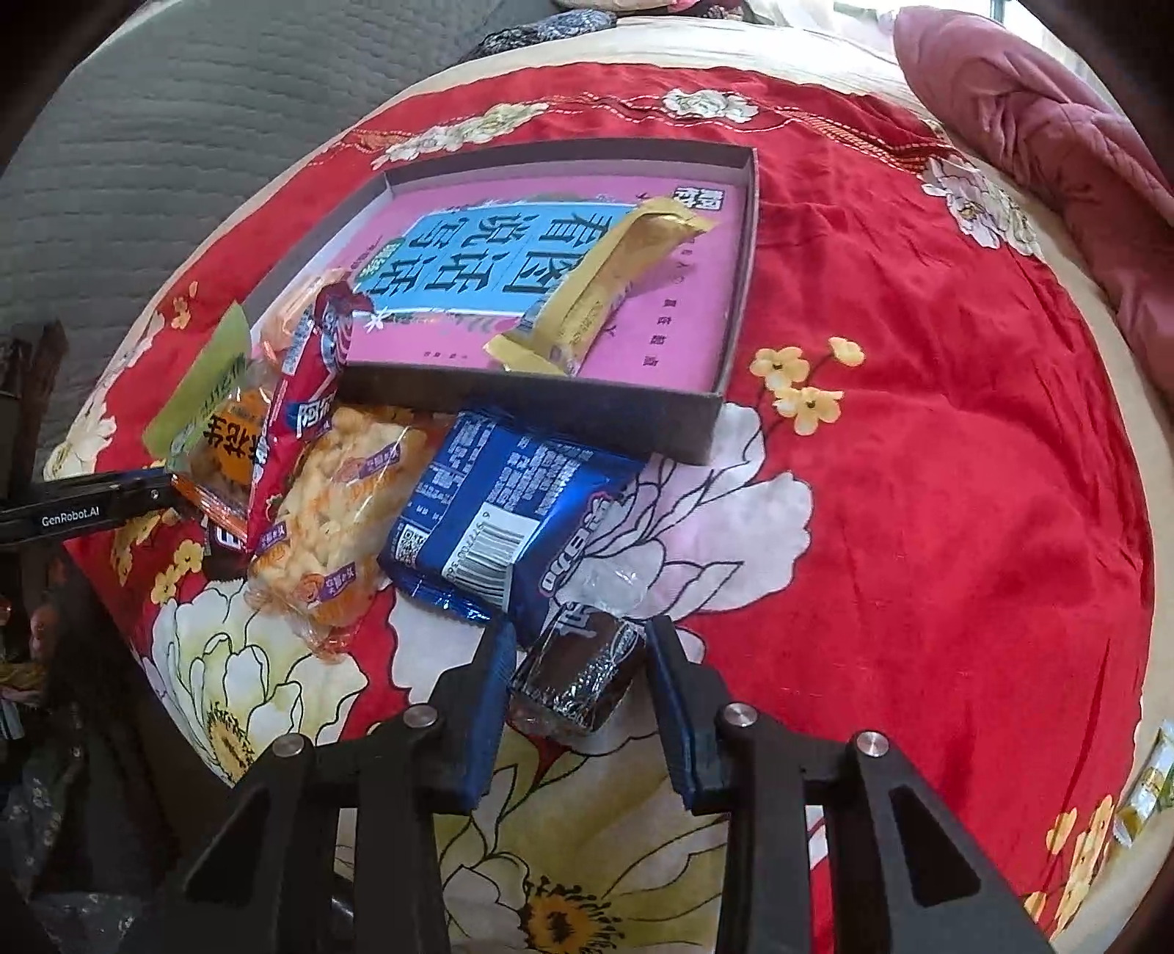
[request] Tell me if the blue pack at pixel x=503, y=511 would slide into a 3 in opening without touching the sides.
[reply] yes
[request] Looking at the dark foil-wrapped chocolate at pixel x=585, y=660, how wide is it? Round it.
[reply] 1 in
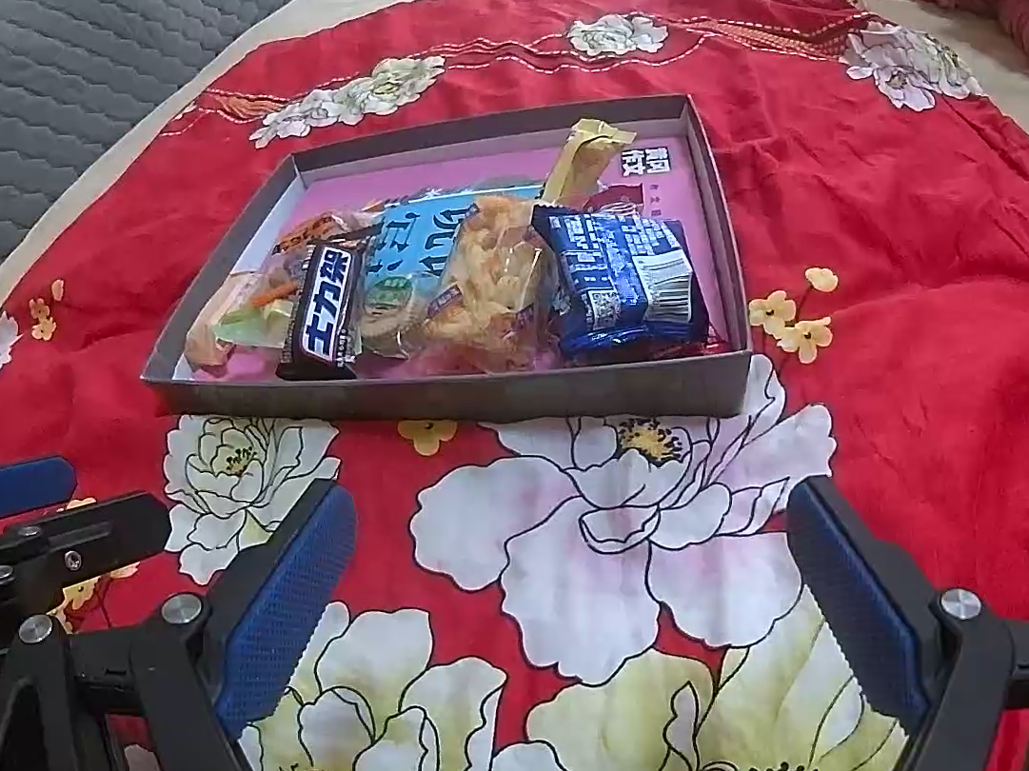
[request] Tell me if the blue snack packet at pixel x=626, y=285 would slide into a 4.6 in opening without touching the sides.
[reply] yes
